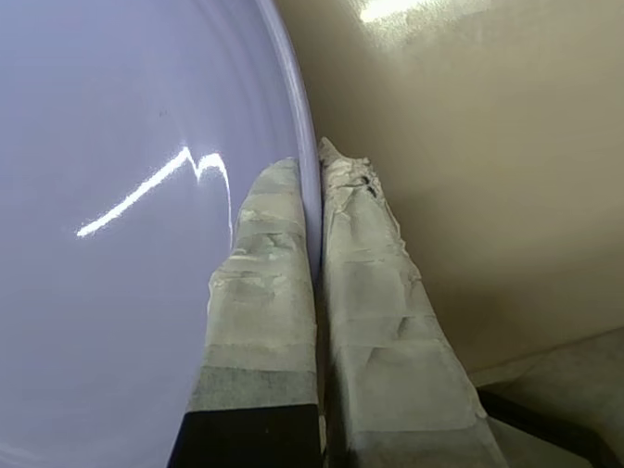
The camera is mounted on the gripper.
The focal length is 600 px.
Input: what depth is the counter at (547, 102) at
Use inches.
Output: Looks like 5.2 inches.
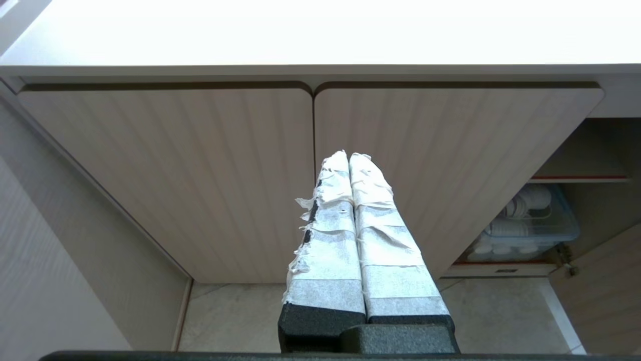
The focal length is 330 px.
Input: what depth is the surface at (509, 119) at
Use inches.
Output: Looks like 18.8 inches.
